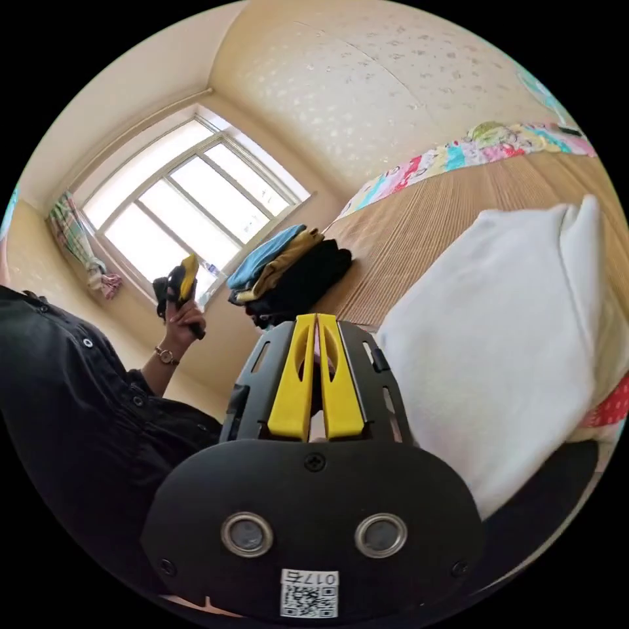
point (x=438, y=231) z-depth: 0.37 metres
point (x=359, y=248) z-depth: 0.64 metres
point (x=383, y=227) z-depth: 0.62 metres
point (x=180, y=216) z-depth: 1.35 metres
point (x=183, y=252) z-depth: 1.42 metres
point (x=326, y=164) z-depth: 1.55 metres
